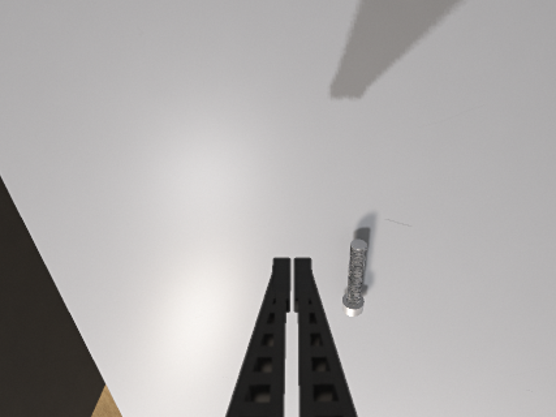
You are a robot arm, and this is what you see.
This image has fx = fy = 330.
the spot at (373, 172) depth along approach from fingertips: 6.9cm.
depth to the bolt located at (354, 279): 21.1cm.
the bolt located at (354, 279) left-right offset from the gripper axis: 3.9cm to the right.
